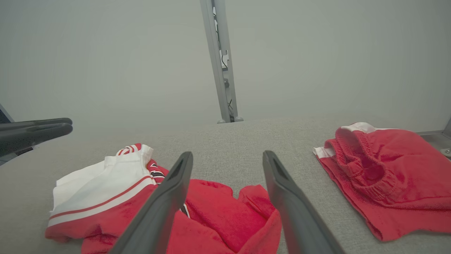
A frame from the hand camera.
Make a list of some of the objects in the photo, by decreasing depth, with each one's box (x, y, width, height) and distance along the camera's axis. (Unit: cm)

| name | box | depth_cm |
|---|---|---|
| metal frame post | [200, 0, 43, 123] | 56.5 |
| red folded garment | [45, 144, 237, 110] | 21.1 |
| red folded garment | [313, 122, 138, 119] | 17.7 |

